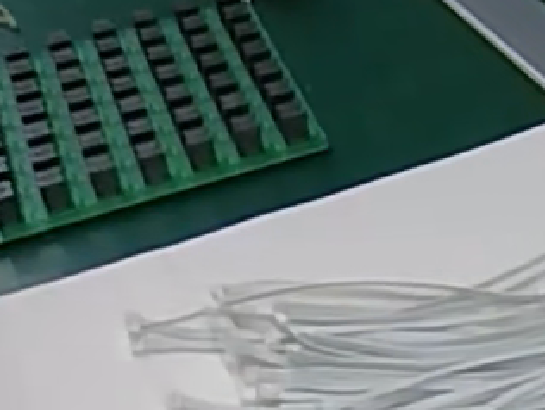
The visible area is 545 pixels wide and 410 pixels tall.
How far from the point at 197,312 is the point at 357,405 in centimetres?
7.7

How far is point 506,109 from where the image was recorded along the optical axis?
48.4 centimetres

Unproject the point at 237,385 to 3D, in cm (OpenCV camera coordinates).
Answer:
(-1.3, 6.5, 39.2)

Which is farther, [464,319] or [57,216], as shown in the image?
[57,216]

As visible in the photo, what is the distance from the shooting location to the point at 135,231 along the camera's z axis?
1.503 ft

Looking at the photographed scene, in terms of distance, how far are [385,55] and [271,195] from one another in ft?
0.36

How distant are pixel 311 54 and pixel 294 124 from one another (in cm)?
6.9

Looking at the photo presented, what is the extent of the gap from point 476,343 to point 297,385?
0.214 ft

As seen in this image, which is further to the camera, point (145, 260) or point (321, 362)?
point (145, 260)

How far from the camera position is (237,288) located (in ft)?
1.38

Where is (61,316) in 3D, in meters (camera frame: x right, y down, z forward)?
(-0.082, 0.043, 0.420)

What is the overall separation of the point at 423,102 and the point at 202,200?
0.380 feet

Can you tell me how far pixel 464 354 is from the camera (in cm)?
38.3

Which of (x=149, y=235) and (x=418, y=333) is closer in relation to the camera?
(x=418, y=333)

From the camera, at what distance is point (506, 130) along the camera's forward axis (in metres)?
0.48

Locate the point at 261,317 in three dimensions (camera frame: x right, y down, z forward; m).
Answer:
(-0.004, 0.042, 0.405)

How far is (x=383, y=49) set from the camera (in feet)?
1.74

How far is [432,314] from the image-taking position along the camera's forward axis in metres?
0.40

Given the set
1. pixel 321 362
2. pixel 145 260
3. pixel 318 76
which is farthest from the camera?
pixel 318 76

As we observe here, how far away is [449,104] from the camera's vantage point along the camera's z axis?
49.7cm

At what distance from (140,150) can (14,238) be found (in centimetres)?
6.5

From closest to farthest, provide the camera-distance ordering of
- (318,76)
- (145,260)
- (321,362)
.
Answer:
(321,362)
(145,260)
(318,76)

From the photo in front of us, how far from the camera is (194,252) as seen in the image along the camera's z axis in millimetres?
444
